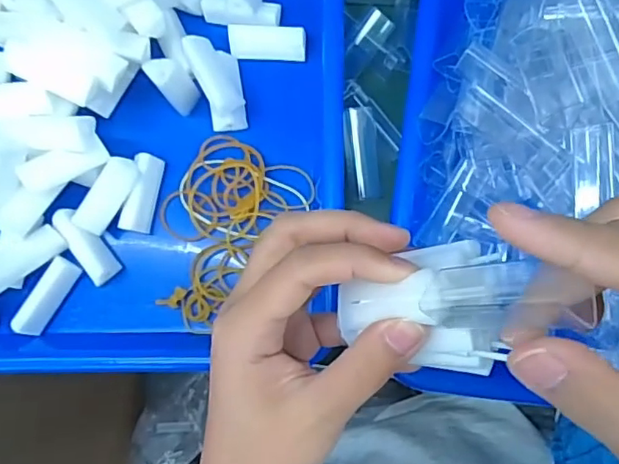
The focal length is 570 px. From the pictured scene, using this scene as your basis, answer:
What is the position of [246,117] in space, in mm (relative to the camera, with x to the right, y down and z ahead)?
(-36, -70, 357)

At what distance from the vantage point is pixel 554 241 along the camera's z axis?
0.136 meters

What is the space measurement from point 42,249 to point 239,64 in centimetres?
16.0

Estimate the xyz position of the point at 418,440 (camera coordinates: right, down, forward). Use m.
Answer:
(0.082, 0.153, 0.404)

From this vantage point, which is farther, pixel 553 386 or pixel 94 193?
pixel 94 193

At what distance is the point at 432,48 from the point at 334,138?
0.079 meters

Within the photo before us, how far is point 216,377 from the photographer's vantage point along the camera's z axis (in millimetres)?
221

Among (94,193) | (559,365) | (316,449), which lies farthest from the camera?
(94,193)

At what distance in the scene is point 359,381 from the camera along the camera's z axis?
0.201m

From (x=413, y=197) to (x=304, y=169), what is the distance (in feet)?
0.237

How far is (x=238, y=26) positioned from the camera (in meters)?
0.352

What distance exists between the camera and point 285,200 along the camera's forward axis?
347 millimetres

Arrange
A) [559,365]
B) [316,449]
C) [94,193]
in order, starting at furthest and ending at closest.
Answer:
[94,193] → [316,449] → [559,365]

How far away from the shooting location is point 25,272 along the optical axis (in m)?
0.350

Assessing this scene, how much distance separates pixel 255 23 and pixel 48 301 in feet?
0.664

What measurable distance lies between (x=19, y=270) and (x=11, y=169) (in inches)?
2.35

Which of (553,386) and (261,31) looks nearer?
(553,386)

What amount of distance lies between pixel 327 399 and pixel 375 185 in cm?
16.2

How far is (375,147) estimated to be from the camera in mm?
335

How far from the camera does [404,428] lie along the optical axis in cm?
42.1

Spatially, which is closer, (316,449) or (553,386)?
(553,386)

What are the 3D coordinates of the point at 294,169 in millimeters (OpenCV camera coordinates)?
(-7, -38, 351)

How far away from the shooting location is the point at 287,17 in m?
0.369
